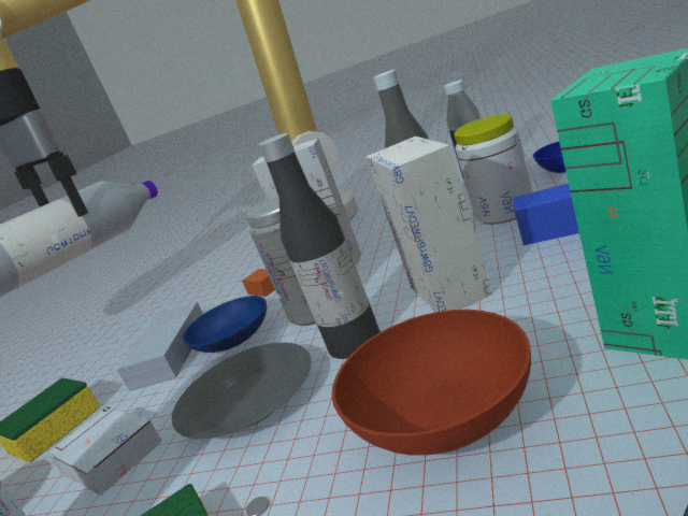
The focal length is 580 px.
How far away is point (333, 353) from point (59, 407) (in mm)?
324

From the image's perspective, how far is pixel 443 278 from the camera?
0.590m

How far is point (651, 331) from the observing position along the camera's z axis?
1.417 ft

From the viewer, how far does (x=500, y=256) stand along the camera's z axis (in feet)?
2.244

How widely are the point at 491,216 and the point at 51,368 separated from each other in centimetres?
68.3

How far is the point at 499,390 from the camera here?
45.4cm

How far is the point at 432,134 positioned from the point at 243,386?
3.152 feet

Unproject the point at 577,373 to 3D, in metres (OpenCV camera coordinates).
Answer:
(0.184, 0.091, 0.453)

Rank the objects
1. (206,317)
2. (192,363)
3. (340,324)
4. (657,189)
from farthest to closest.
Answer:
(206,317), (192,363), (340,324), (657,189)

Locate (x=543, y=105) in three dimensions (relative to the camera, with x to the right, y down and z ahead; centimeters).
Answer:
(44.3, -33.8, 127.9)

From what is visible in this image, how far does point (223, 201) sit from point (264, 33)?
2.314 feet

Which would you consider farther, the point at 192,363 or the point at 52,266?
the point at 52,266

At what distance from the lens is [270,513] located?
43.2 cm

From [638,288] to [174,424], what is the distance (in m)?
0.426

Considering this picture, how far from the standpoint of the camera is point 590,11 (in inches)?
99.85

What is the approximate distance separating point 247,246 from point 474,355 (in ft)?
2.200

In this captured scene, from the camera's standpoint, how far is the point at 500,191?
74.5 centimetres

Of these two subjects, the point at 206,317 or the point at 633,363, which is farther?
the point at 206,317

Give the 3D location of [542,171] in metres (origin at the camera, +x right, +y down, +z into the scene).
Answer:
(0.310, -0.135, 0.899)

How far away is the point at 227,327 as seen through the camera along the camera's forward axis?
76.4cm

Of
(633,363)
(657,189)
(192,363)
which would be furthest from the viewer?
(192,363)

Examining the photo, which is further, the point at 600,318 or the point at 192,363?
the point at 192,363

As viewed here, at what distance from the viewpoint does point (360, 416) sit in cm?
46.2
